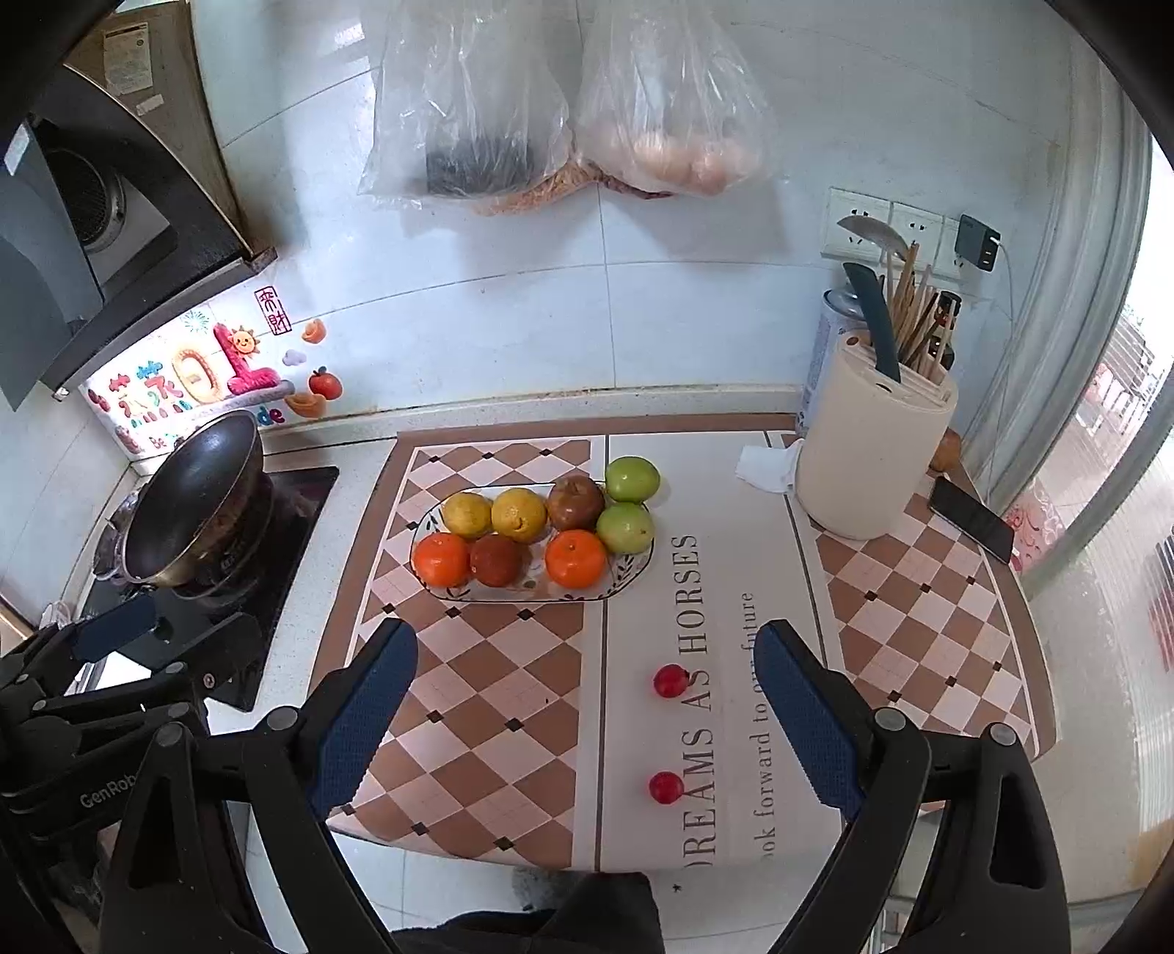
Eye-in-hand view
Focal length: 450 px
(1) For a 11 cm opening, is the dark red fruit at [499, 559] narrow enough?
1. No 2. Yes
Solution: 2
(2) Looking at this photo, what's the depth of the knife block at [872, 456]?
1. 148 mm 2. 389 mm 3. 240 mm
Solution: 2
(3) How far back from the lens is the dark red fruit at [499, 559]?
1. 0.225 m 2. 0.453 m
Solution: 2
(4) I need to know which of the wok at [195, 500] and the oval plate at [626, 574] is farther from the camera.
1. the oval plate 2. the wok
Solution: 2
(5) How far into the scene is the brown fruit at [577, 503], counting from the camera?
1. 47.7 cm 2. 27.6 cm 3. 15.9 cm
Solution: 1
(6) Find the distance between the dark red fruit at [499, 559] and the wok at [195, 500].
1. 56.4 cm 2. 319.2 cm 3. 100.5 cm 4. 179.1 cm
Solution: 1
